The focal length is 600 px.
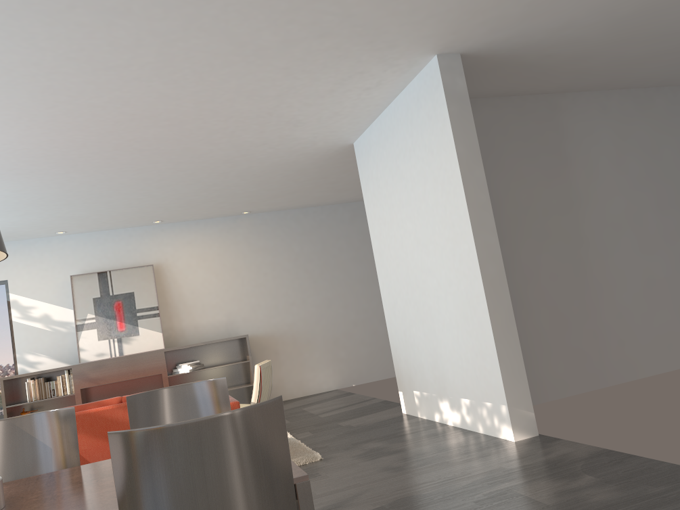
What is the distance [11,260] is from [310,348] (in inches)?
189

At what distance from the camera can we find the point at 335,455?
17.1ft

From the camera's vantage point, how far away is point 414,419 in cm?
625

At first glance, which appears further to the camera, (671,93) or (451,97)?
(671,93)

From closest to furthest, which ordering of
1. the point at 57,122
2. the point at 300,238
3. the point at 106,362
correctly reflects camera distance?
the point at 57,122
the point at 106,362
the point at 300,238

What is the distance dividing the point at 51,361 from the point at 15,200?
119 inches

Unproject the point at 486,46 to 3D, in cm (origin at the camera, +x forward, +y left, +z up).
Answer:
(494, -121, 172)

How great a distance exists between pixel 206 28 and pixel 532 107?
384 cm

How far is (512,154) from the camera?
622cm

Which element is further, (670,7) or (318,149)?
(318,149)

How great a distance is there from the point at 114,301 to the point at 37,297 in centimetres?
112

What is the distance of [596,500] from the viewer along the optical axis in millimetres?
3112

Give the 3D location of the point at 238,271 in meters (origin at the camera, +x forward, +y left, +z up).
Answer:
(9.93, 1.68, -0.27)

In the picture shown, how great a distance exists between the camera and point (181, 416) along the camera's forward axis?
2996 mm

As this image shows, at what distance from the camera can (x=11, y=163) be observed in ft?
18.8

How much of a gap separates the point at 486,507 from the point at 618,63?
4622 millimetres

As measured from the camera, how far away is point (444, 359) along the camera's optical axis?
555 centimetres

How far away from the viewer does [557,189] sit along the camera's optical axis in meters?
6.32

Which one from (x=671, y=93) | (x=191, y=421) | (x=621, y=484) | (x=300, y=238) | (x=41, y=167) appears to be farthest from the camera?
(x=300, y=238)

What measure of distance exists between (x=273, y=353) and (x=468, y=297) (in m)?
5.52

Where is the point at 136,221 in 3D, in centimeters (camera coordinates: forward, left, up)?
(917, 311, 51)

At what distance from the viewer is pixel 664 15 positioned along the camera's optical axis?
195 inches

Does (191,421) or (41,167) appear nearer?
(191,421)
